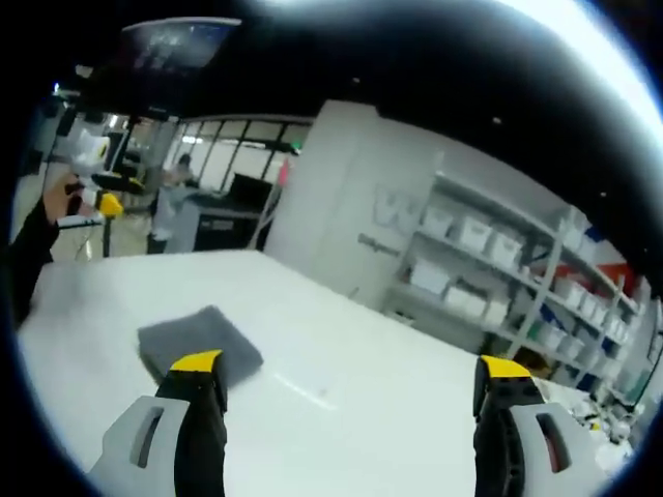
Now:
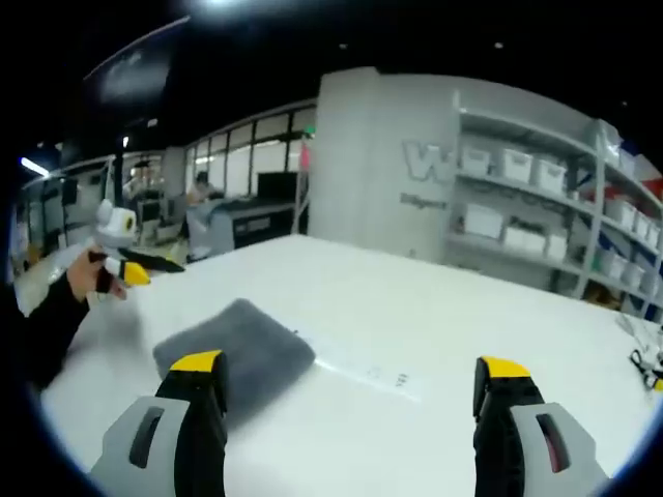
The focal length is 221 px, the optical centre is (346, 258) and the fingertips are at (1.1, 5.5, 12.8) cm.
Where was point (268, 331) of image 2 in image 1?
[233, 338]
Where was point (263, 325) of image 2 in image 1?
[229, 332]
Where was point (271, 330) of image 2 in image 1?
[235, 338]
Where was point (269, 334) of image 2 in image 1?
[233, 340]
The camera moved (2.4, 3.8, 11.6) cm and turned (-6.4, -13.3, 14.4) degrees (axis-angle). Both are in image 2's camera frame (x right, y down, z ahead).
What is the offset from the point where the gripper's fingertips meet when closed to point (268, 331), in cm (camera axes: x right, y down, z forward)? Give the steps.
Same point in image 1: (233, 338)
Lens distortion: too large to triangulate
Depth by eye ≈ 28.9 cm
Right of the camera ≈ -11.1 cm
Down from the camera ≈ 10.5 cm
Offset = (right, down, depth) - fingertips = (-11.1, 10.5, 28.9) - (1.1, 5.5, 12.8) = (-12.2, 5.0, 16.1) cm
Would closing now pinch that exact spot? no
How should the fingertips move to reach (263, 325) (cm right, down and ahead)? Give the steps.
Same point in image 1: (229, 332)
Lens distortion: too large to triangulate
Depth by eye ≈ 29.8 cm
Right of the camera ≈ -12.2 cm
Down from the camera ≈ 9.9 cm
Offset = (right, down, depth) - fingertips = (-12.2, 9.9, 29.8) - (1.1, 5.5, 12.8) = (-13.3, 4.4, 17.0) cm
Would closing now pinch that exact spot? no
